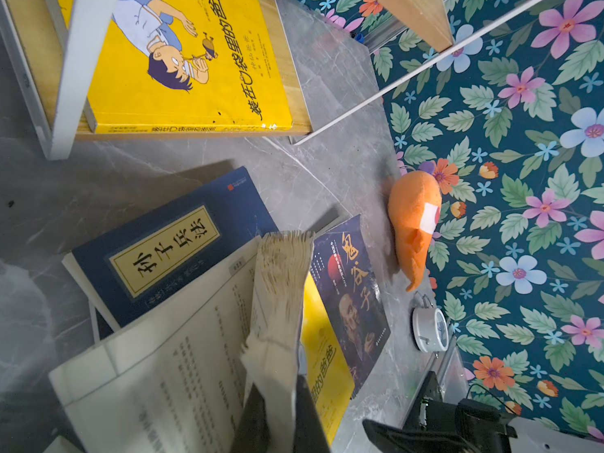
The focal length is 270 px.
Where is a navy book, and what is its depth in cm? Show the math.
Location: (342, 272)
Endpoints: (331, 229), (369, 374)
Span in the image = sqrt((369 - 331)**2 + (374 - 229)**2) = 150 px
Physical span ~ 20.9 cm
Depth = focal length * physical span / span in the image = 270 * 20.9 / 150 = 37.6 cm
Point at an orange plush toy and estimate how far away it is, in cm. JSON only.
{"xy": [416, 196], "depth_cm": 52.4}
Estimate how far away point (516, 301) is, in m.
0.657
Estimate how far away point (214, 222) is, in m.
0.251
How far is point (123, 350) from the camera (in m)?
0.095
